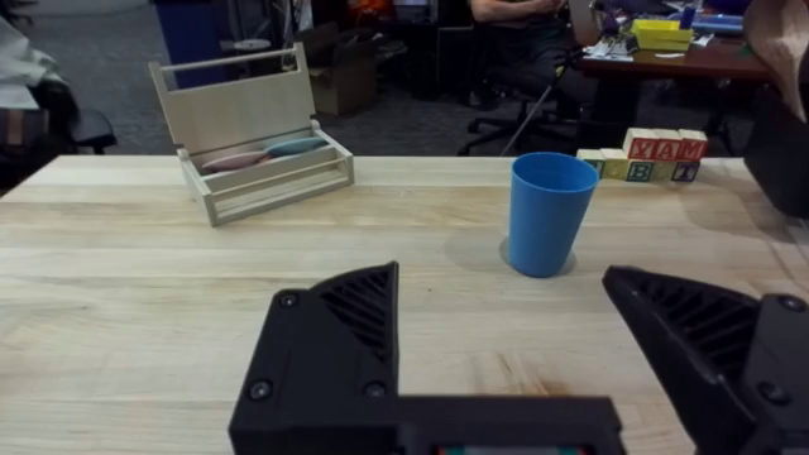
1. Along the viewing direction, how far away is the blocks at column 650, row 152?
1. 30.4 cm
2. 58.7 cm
2
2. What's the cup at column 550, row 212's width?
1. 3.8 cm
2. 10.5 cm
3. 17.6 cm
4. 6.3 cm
4
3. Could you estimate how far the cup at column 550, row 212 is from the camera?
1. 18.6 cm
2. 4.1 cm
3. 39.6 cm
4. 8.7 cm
3
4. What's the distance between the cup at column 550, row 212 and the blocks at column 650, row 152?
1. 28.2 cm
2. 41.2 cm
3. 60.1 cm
1
